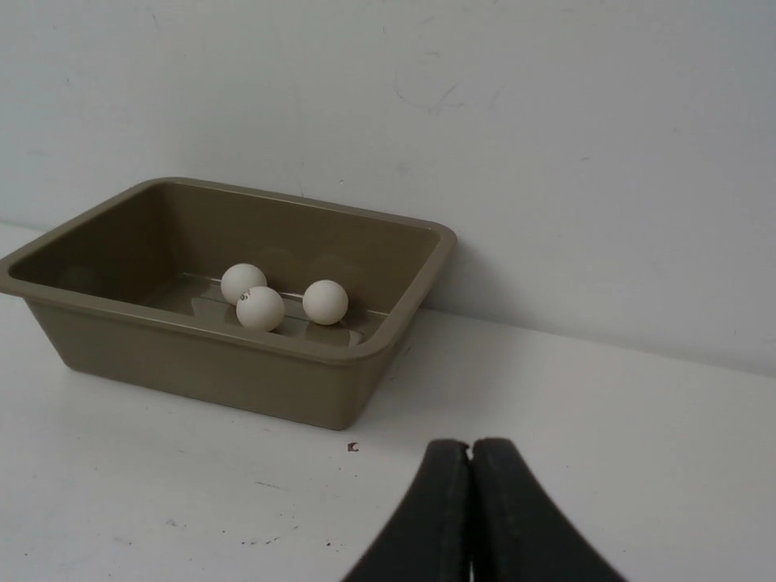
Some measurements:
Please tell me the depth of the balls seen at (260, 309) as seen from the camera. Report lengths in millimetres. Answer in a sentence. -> From where the picture was taken, the balls seen at (260, 309) is about 628 mm away.
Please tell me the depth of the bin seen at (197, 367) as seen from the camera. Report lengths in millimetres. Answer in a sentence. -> From where the picture was taken, the bin seen at (197, 367) is about 532 mm away.
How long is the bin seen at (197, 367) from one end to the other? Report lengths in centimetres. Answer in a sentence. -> The maximum extent of the bin seen at (197, 367) is roughly 31.0 cm.
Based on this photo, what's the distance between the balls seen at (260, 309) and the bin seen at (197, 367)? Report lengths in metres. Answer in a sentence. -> The distance separating the balls seen at (260, 309) and the bin seen at (197, 367) is roughly 0.106 m.
